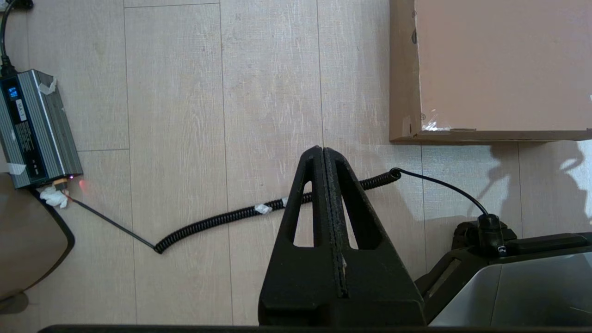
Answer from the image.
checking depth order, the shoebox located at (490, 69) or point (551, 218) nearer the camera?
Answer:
The shoebox located at (490, 69) sits closer.
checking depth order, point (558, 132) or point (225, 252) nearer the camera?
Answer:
Point (558, 132) sits closer.
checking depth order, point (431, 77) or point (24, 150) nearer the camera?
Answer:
Point (431, 77) sits closer.
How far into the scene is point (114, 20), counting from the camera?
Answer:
Close to 631 millimeters.
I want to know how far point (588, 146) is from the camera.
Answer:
The camera is 621 millimeters from point (588, 146).
